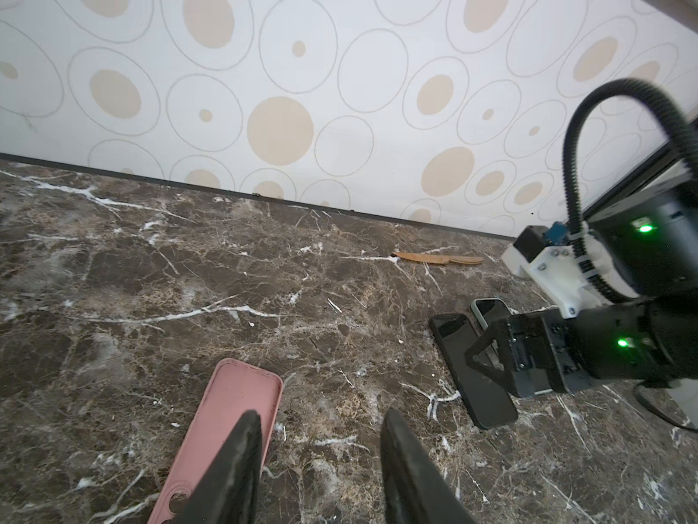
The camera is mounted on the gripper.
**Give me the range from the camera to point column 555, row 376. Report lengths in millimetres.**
272 mm

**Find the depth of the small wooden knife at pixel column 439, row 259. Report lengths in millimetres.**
570 mm

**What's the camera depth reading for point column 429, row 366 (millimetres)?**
414 mm

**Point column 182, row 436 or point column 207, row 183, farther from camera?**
Point column 207, row 183

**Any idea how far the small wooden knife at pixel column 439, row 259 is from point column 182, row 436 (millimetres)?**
475 mm

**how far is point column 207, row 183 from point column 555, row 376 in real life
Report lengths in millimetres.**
515 mm

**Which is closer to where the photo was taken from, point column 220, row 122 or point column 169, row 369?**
Point column 169, row 369

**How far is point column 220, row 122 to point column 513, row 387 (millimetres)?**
474 mm

